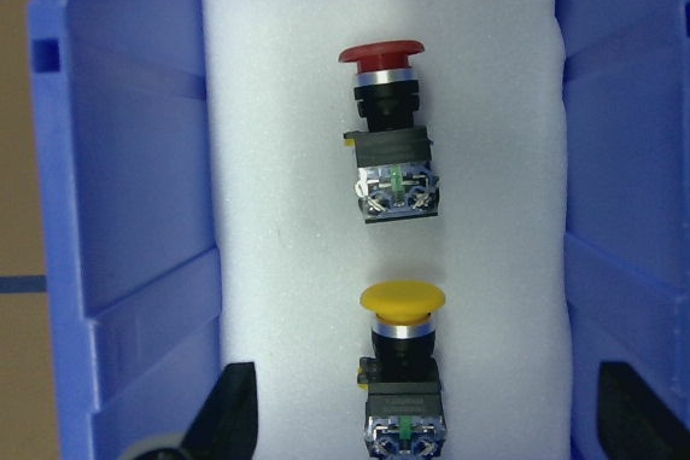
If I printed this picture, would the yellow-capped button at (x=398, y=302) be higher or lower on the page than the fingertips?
higher
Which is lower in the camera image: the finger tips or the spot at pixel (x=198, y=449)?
the spot at pixel (x=198, y=449)
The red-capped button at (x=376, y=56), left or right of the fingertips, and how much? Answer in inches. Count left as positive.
0.7
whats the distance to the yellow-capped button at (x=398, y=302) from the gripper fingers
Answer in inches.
3.5
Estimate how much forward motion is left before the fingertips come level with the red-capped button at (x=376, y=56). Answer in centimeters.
8.9
